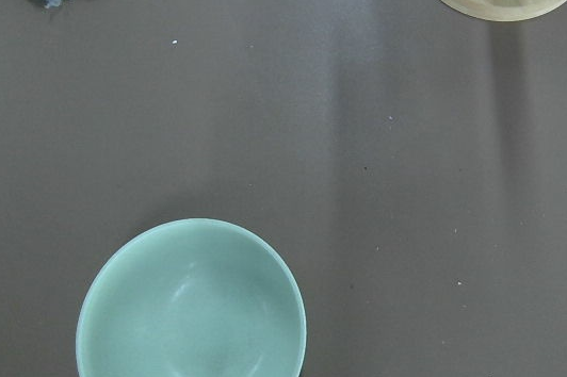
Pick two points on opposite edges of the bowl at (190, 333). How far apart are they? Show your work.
Real size: about 13.4 cm
Opposite edges: (77, 329), (305, 329)
Size in pixels = 305 - 77 = 228 px
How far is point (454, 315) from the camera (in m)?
0.340
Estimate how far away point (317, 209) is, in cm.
36.0
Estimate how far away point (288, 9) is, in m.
0.398
